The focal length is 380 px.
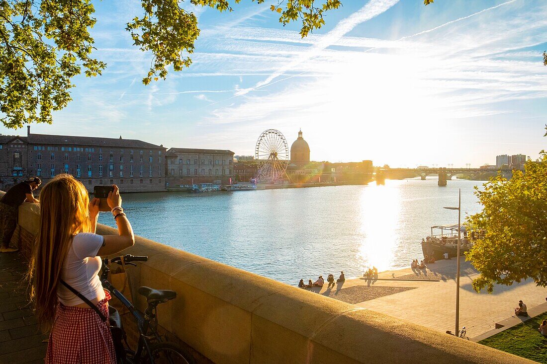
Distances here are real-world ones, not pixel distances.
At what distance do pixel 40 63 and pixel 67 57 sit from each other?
0.76 m

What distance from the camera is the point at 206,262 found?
3596 mm

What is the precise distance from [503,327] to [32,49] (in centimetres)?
2128

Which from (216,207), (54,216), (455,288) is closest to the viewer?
(54,216)

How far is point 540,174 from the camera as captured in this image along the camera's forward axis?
1540cm

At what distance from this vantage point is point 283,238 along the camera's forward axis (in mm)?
48375

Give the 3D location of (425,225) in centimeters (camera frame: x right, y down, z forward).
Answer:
(2488, 714, 6269)

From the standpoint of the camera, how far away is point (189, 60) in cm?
885

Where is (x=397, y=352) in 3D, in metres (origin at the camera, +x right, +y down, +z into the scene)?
(0.61, 0.84, 1.89)

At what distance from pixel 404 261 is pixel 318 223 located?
72.8 feet

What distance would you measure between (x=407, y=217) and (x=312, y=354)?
7504 centimetres

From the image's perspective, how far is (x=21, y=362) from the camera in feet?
12.8

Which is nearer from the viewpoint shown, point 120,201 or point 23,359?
point 120,201

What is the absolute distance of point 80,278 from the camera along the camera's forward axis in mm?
2529

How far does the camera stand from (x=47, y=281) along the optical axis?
2.44 m

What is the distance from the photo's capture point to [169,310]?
359 cm

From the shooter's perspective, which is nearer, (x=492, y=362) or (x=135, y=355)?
(x=492, y=362)

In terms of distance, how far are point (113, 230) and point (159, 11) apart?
4.66m

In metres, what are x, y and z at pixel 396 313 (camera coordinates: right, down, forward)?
(7.33, 7.85, 22.97)

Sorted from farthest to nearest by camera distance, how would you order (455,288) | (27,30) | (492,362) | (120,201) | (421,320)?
1. (455,288)
2. (421,320)
3. (27,30)
4. (120,201)
5. (492,362)

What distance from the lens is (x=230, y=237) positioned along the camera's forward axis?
156 ft

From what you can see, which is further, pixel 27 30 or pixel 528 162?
pixel 528 162

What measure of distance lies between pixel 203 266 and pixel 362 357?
187 centimetres
